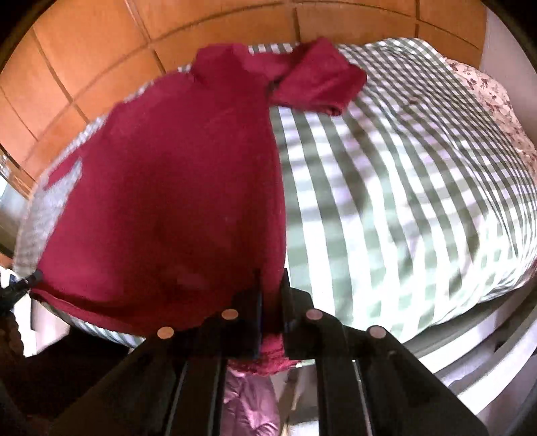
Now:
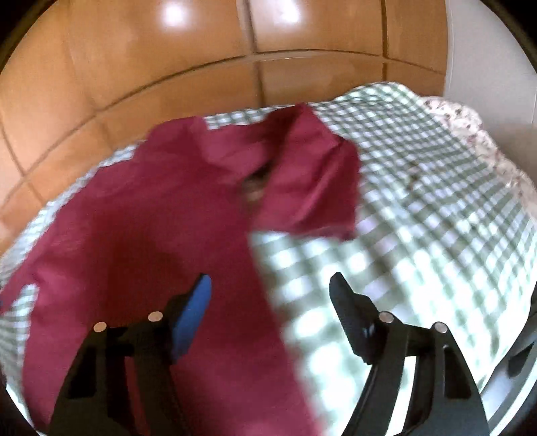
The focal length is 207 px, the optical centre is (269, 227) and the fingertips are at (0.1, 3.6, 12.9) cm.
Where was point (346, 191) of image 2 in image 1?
[343, 89]
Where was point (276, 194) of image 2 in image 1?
[289, 84]
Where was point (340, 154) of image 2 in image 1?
[347, 72]
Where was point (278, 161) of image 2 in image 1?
[295, 69]
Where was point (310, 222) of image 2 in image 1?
[311, 101]
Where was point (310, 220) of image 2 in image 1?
[311, 101]
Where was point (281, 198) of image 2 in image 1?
[293, 87]
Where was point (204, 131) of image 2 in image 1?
[245, 53]
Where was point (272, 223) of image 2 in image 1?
[284, 100]
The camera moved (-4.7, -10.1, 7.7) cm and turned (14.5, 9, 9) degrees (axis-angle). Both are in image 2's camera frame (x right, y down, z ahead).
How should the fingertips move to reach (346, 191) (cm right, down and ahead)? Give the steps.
Match in image 1: (343, 89)
Lens distortion: too large to triangulate
Depth ≈ 20.9 cm
Right of the camera ≈ 8.2 cm
Down from the camera ≈ -3.9 cm
Offset = (right, down, depth) - fingertips = (8.2, -3.9, 20.9) - (0.1, 3.6, 12.9) = (8.1, -7.5, 8.0) cm
Between the fingers? no
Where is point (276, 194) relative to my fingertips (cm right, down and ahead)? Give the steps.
Match in image 1: (289, 84)
Lens distortion: too large to triangulate
Depth ≈ 21.9 cm
Right of the camera = (x - centre x) · depth / focal length = (276 - 269) · 21.9 / 207 = 0.7 cm
Down from the camera = (y - centre y) · depth / focal length = (194 - 227) · 21.9 / 207 = -3.5 cm
Offset = (right, down, depth) - fingertips = (0.7, -3.5, 21.9) - (0.1, 3.6, 12.9) = (0.6, -7.1, 9.0) cm
Between the fingers? no
